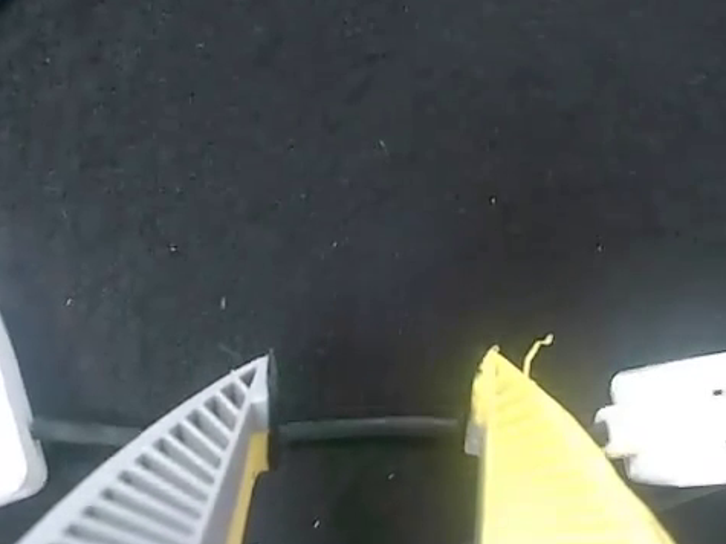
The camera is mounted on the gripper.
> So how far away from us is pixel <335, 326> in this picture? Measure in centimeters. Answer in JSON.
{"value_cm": 18.0}
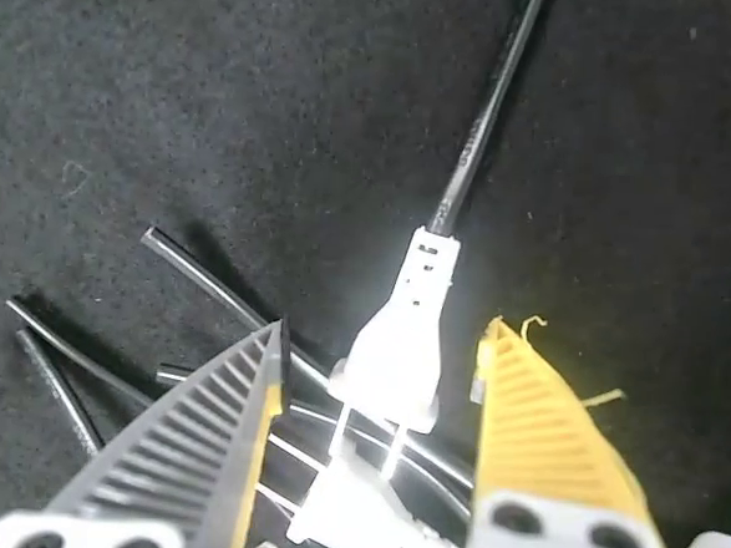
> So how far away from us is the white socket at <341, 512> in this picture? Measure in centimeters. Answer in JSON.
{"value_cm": 12.6}
